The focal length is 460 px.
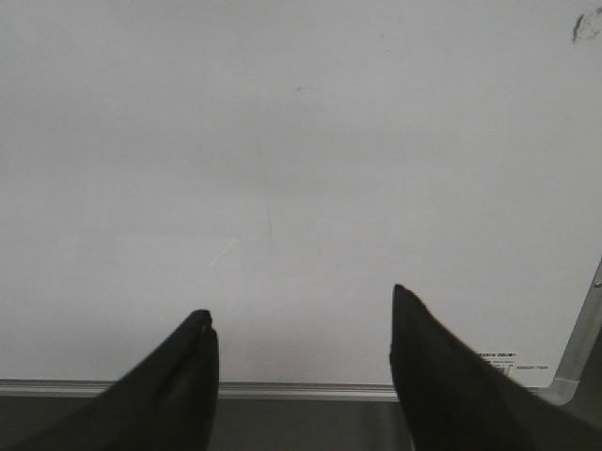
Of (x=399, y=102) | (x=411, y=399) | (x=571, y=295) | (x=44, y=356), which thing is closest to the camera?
(x=411, y=399)

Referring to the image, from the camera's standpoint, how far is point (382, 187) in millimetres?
307

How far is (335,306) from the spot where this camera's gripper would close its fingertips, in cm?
24.1

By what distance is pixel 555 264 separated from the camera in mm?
335

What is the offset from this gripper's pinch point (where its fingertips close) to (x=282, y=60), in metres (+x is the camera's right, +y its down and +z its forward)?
(-0.012, -0.122, 0.154)

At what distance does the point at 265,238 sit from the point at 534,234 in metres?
0.187

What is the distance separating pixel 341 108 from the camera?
0.928 feet

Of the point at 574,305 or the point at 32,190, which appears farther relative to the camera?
the point at 574,305

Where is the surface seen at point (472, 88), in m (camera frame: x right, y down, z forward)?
(0.104, -0.075, 0.277)

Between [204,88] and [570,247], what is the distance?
10.67 inches

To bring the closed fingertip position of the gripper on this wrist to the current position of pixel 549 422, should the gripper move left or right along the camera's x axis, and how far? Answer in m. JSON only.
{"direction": "right", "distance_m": 0.032}

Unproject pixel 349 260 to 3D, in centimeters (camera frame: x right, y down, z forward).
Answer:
(3.7, 3.3, 33.4)

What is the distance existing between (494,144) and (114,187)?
247mm

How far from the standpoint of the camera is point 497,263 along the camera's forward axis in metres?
0.335

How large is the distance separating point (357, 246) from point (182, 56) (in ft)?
0.552

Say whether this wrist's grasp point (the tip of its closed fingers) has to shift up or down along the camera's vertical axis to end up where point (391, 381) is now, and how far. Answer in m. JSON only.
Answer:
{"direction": "down", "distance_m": 0.107}

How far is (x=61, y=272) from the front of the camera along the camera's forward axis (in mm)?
338

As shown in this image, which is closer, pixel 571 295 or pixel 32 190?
pixel 32 190

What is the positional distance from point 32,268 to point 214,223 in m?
0.139

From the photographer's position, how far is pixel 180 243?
1.075 ft

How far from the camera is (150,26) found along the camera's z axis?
0.862 ft

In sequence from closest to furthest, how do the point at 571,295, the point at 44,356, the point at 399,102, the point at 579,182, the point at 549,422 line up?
the point at 549,422
the point at 399,102
the point at 579,182
the point at 571,295
the point at 44,356

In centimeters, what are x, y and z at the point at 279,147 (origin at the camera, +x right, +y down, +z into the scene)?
(-1.2, -4.2, 29.5)

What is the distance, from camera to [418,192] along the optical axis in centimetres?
30.9

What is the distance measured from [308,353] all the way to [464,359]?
304mm

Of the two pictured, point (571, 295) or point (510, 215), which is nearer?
point (510, 215)

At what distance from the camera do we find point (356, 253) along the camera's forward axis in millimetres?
331
